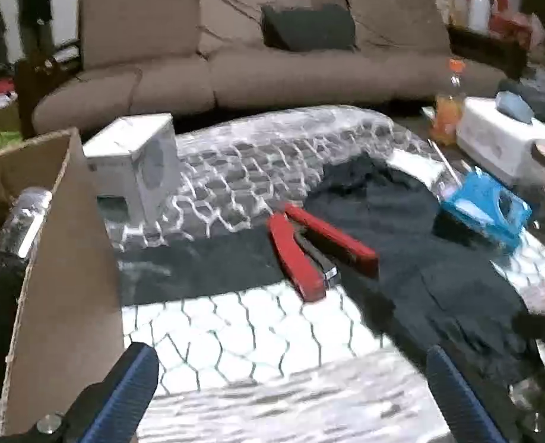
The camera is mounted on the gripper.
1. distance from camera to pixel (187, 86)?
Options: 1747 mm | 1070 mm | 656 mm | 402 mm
1070 mm
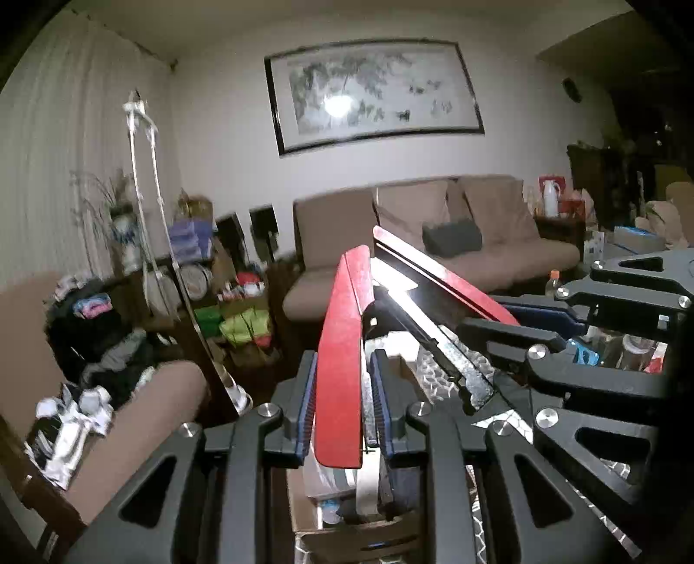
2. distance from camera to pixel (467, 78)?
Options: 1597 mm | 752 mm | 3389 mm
1597 mm
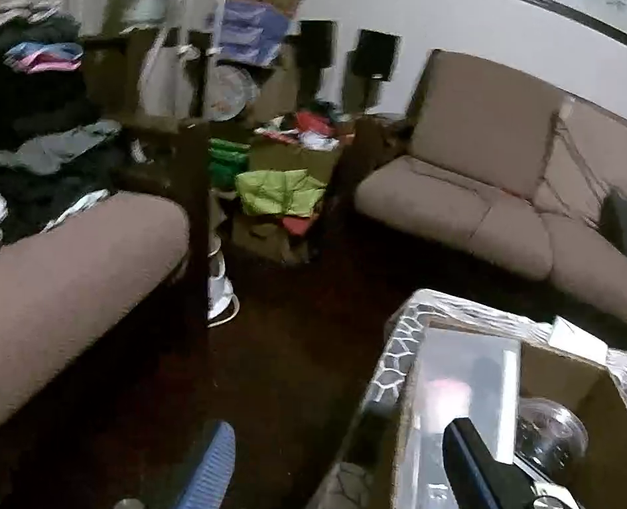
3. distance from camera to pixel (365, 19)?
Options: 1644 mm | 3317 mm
1644 mm
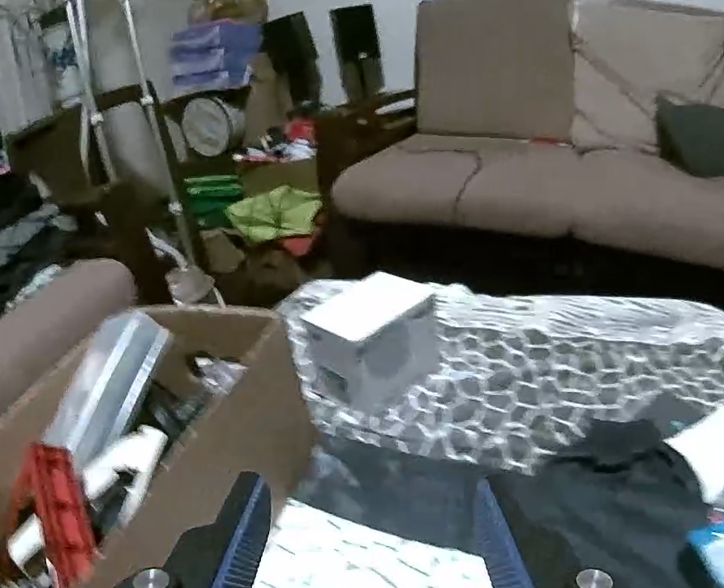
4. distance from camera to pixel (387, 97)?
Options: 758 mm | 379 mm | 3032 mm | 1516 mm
1516 mm
